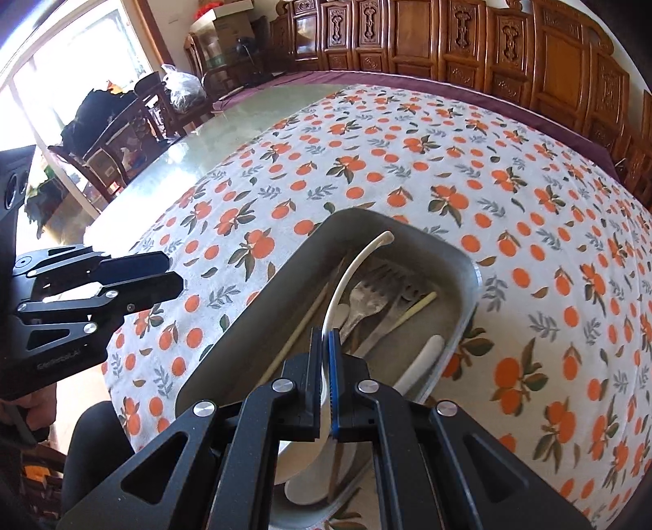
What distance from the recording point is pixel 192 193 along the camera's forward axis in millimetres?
369

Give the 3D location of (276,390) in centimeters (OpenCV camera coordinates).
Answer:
(-1.6, 3.7, 7.4)

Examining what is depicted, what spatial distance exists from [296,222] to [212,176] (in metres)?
0.230

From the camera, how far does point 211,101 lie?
122.6cm

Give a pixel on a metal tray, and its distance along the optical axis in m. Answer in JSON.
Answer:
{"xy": [457, 253], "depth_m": 0.154}

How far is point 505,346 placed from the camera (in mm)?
158

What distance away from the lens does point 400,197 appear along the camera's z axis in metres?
0.263

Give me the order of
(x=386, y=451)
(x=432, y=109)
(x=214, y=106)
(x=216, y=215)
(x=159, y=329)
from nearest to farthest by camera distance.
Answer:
(x=386, y=451) → (x=159, y=329) → (x=216, y=215) → (x=432, y=109) → (x=214, y=106)

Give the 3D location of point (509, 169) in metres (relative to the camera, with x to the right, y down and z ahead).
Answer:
(0.261, -0.149, 0.260)

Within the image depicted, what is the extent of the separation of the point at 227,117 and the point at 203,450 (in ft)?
2.562

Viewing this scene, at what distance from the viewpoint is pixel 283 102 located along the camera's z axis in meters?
0.542

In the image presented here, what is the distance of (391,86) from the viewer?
77.8 centimetres

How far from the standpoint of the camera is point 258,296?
164mm

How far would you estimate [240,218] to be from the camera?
0.298 metres

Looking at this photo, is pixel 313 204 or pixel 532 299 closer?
pixel 532 299

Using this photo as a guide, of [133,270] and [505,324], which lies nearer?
[133,270]

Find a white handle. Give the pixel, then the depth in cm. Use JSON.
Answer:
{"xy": [428, 347], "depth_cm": 16.5}

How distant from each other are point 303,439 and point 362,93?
0.649m

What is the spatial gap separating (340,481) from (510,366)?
153 mm
